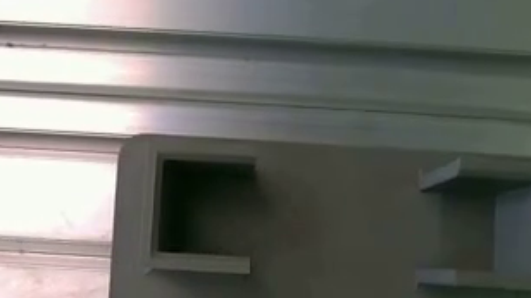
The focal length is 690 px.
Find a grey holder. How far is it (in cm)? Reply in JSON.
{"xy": [521, 195], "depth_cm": 22.1}
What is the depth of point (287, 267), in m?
0.24
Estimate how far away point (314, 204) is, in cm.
24.4
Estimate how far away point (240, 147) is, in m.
0.25
